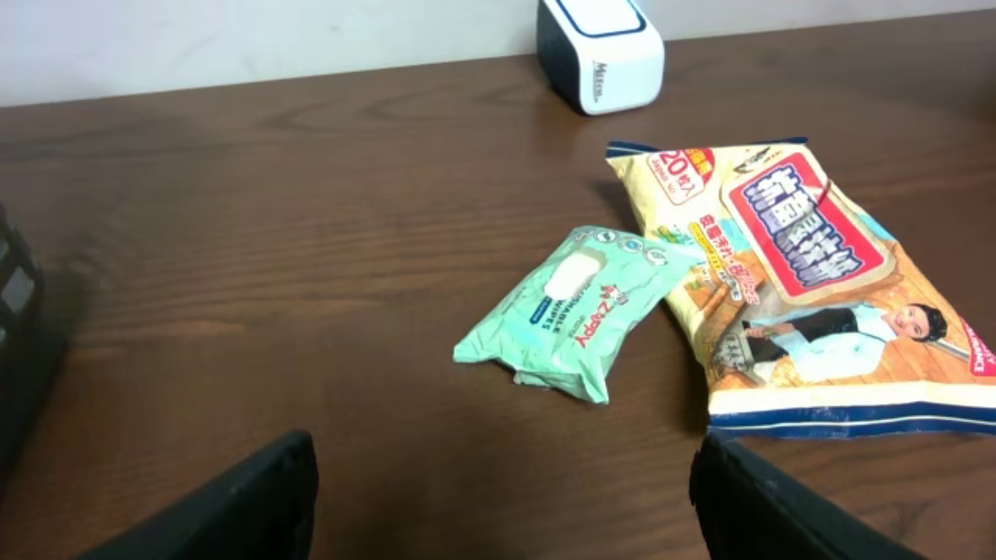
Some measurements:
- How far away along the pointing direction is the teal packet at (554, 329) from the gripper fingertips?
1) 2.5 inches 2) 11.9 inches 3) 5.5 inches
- 3) 5.5 inches
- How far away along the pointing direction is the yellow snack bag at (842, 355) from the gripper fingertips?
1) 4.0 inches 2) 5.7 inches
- 1) 4.0 inches
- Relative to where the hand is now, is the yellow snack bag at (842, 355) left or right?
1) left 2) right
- 2) right
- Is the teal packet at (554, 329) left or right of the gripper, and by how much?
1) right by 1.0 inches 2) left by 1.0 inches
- 1) right by 1.0 inches
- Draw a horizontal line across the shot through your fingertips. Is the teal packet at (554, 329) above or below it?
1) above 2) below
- 1) above
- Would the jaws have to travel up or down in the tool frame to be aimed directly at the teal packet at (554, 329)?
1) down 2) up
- 1) down
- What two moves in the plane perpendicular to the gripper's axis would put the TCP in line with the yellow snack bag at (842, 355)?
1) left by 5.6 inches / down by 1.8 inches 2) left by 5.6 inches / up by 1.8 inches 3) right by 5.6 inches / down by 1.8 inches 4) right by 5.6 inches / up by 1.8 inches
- 3) right by 5.6 inches / down by 1.8 inches
